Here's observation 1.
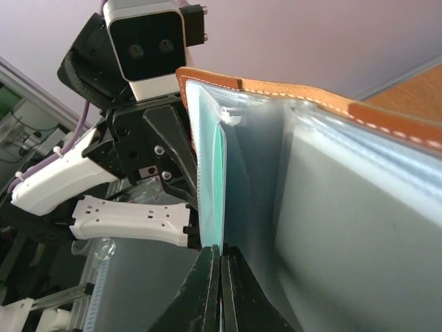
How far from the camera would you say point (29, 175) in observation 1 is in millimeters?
383 millimeters
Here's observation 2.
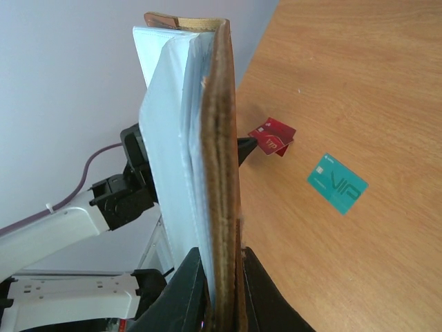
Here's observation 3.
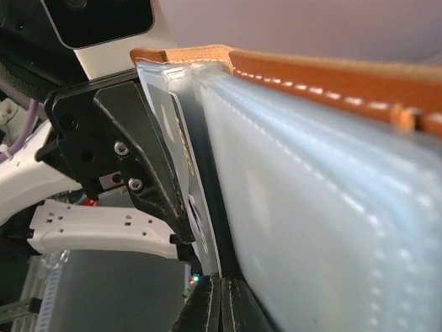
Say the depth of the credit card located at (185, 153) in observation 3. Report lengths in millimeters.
104 millimeters
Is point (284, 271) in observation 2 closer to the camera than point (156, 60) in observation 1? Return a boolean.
False
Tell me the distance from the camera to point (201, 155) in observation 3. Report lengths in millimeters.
101 millimeters
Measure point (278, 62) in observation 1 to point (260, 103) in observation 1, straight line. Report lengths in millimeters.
563 millimeters
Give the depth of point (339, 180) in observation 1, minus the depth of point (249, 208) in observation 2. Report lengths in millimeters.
-458 millimeters
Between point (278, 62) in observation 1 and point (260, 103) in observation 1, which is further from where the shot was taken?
Point (278, 62) in observation 1
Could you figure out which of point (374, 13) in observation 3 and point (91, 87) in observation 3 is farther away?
Point (374, 13) in observation 3
